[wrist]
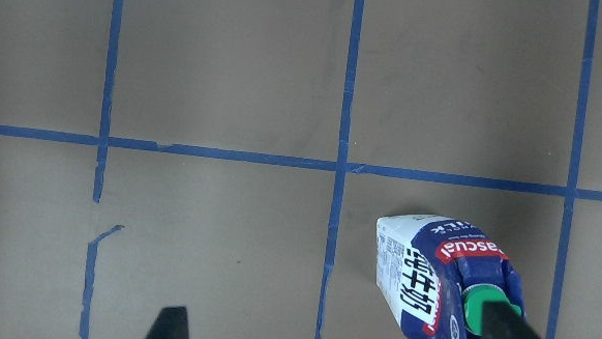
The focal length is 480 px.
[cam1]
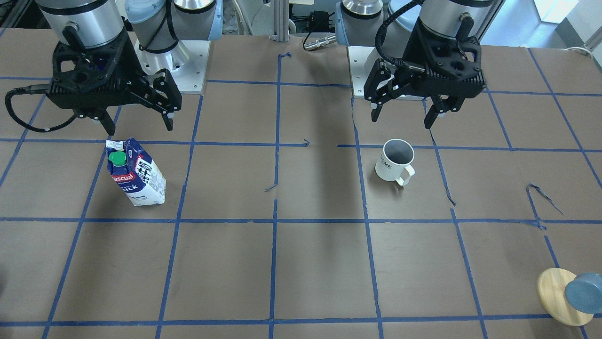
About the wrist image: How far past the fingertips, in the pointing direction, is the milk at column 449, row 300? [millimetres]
154mm ahead.

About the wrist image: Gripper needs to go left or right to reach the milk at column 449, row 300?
The answer is right.

